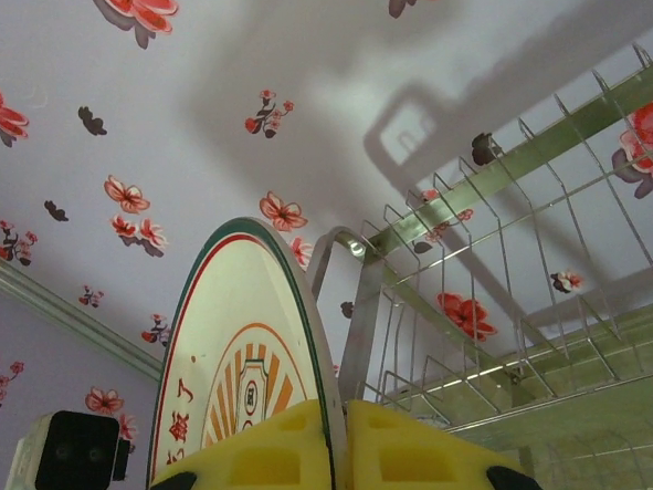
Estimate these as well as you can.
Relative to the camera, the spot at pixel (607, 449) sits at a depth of 48.4 centimeters.
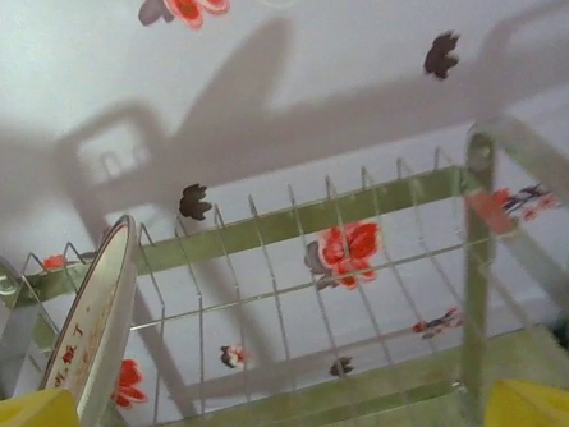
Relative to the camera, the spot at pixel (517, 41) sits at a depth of 45.3 centimeters.
